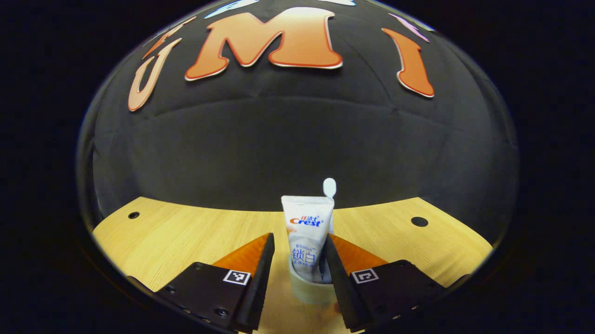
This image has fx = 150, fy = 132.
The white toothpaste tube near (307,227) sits 10.6 cm from the camera.
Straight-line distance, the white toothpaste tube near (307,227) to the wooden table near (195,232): 34.4 cm.
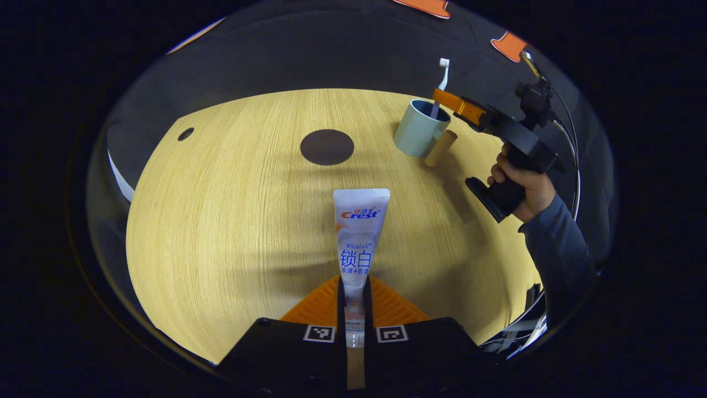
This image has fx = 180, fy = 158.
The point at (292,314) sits 8.1 cm from the camera.
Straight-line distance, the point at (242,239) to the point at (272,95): 47.5 cm.
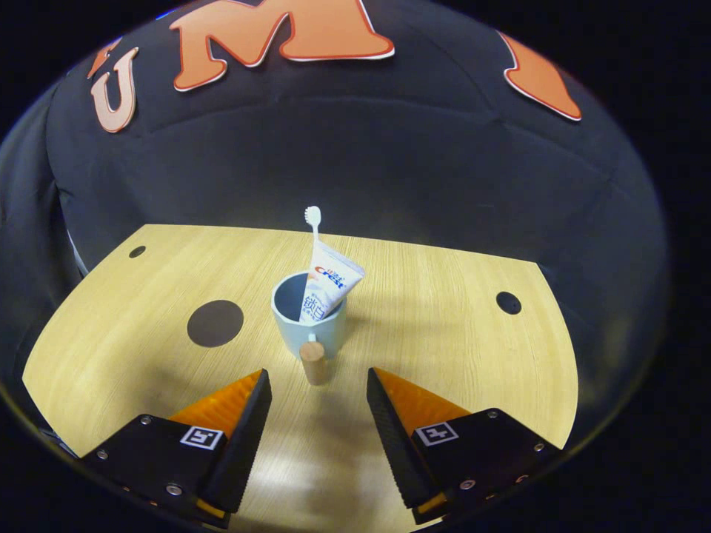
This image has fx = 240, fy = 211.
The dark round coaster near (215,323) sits 29.8 cm from the camera.
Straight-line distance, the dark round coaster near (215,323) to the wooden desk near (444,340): 32.8 cm.
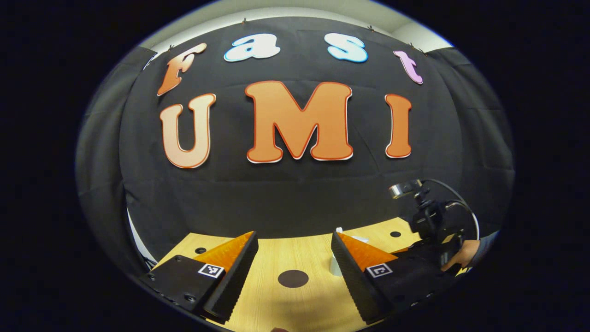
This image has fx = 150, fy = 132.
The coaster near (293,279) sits 36.9 cm from the camera.
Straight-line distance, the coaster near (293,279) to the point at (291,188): 38.6 cm.
